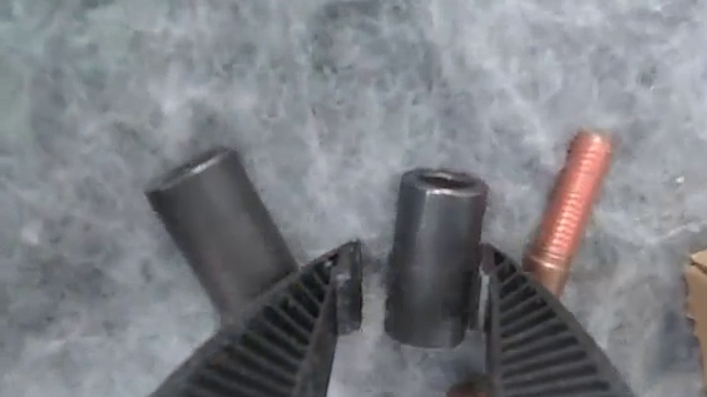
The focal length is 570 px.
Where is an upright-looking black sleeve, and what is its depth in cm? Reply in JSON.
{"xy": [435, 253], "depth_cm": 12.1}
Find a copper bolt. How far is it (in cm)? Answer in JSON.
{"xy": [568, 207], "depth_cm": 12.8}
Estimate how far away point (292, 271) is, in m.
0.12
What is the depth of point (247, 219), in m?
0.12
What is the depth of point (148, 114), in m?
0.12
